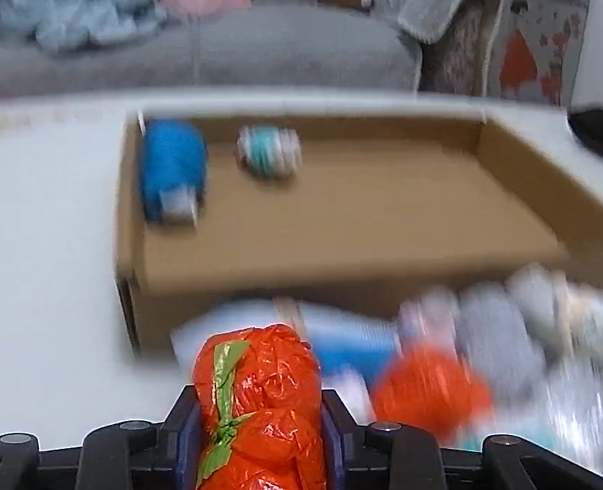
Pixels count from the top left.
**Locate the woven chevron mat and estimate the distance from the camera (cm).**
no woven chevron mat in this image

**At what distance from the camera does the spot at pixel (x=445, y=319) appear in cm?**
about 25.9 centimetres

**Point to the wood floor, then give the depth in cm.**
no wood floor visible

**Compute the depth of the cardboard tray at pixel (x=340, y=235) in camera coordinates. Answer in cm.**
about 37.0 centimetres

